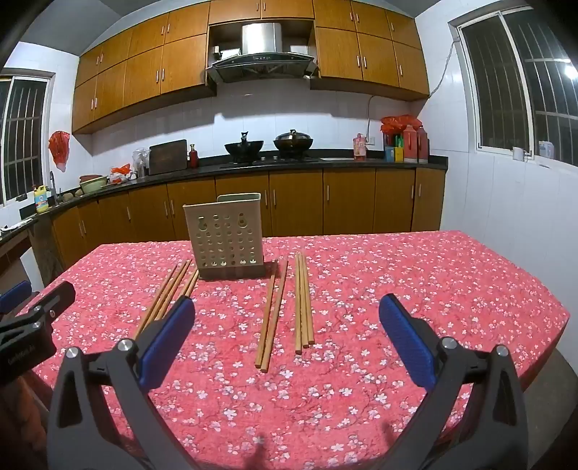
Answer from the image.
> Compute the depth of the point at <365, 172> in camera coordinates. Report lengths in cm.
152.8 centimeters
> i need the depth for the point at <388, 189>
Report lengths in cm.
158.4 centimeters
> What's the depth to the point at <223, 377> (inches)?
7.8 inches
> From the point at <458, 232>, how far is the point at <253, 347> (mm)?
703 millimeters
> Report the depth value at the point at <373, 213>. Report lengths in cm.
163.9 centimeters
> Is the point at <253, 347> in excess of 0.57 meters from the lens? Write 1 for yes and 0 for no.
0
